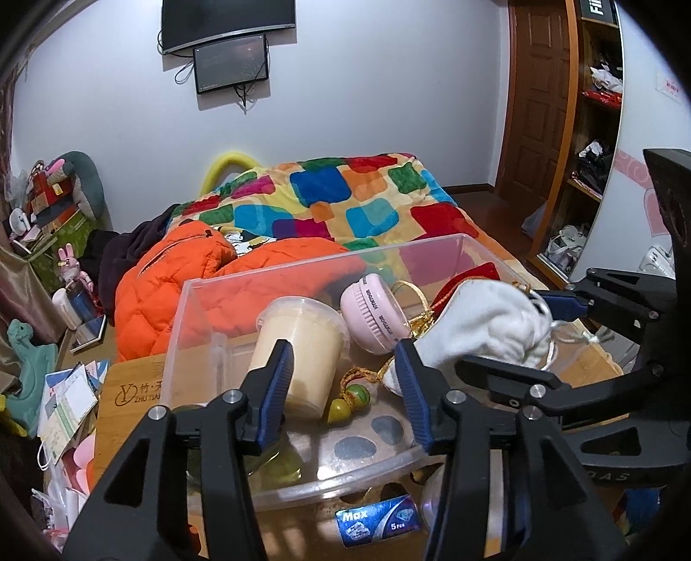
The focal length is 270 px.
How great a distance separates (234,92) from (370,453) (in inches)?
64.54

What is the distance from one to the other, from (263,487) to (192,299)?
0.478ft

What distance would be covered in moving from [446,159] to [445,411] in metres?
2.241

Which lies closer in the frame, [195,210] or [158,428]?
[158,428]

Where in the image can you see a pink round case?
(374,319)

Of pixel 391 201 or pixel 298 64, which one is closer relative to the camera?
pixel 391 201

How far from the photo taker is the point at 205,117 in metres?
1.144

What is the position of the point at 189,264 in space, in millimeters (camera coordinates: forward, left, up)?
(306, 206, 19)

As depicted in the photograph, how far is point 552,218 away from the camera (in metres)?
1.110

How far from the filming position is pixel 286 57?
108.5cm

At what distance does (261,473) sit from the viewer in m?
0.137

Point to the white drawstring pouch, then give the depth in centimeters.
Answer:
(484, 332), 13.1 centimeters

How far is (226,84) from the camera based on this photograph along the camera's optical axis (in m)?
1.017

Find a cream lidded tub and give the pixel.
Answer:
[297,345]

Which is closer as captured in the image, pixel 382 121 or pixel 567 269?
pixel 567 269

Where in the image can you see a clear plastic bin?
[207, 319]

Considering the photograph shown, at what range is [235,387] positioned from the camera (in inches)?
7.59

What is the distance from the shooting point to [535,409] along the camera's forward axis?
0.064 m

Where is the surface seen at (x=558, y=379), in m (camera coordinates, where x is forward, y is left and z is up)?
(0.079, -0.089, -0.043)

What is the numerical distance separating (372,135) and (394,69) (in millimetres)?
507

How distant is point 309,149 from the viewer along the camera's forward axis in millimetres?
1519
